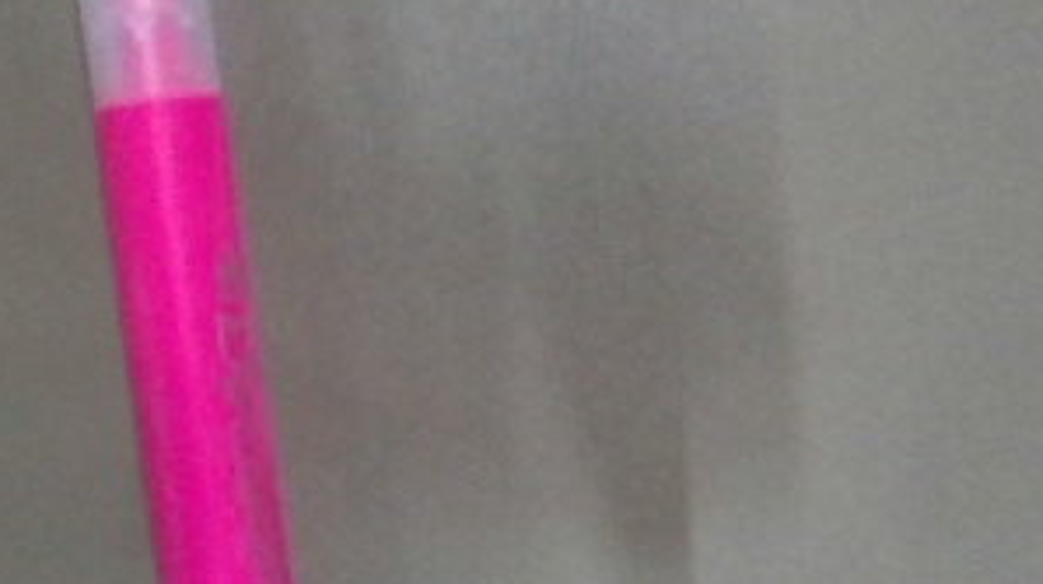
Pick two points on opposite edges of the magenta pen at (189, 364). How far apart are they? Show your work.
Physical size ≈ 1.5 cm
Opposite edges: (130, 373), (258, 354)
Size in the image = √((258 - 130)² + (373 - 354)²) = 129 px
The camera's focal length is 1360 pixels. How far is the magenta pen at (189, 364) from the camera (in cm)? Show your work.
Depth = focal length · physical size / size in the image = 1360 · 1.5 / 129 = 15.8 cm
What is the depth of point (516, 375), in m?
0.166
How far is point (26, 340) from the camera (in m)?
0.164
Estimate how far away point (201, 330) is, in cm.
15.4
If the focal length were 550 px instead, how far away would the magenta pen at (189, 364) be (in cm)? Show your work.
Depth = focal length · physical size / size in the image = 550 · 1.5 / 129 = 6.4 cm
